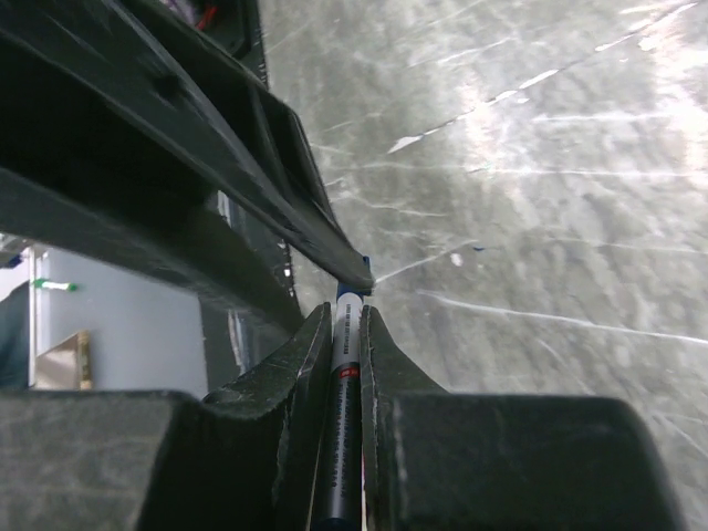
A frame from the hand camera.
What's farther from the viewpoint: the surface at (x=581, y=144) or the surface at (x=328, y=45)? Answer in a sentence.

Comparing the surface at (x=581, y=144) with the surface at (x=328, y=45), the object at greater depth is the surface at (x=328, y=45).

What's farther from the viewpoint: the surface at (x=276, y=135) or the surface at (x=471, y=280)? Answer in a sentence.

Comparing the surface at (x=276, y=135) with the surface at (x=471, y=280), the object at greater depth is the surface at (x=471, y=280).

What's farther from the viewpoint: the surface at (x=303, y=142) or the surface at (x=295, y=84)? Answer in a sentence.

Comparing the surface at (x=303, y=142) with the surface at (x=295, y=84), the object at greater depth is the surface at (x=295, y=84).

For this image, determine the depth of the surface at (x=273, y=229). No need to be exact. Answer in a sentence.

The distance between the lens and the surface at (x=273, y=229) is 128 mm.

How far is the surface at (x=295, y=84) from the surface at (x=273, y=229)? No need to be exact. Answer in a sentence.

Taking depth into account, the surface at (x=295, y=84) and the surface at (x=273, y=229) are 268 mm apart.

Report the point-to-point distance between the surface at (x=303, y=142) and the surface at (x=581, y=144). No need to be exact. Answer in a sentence.

A straight line from the surface at (x=303, y=142) to the surface at (x=581, y=144) would be 149 mm long.

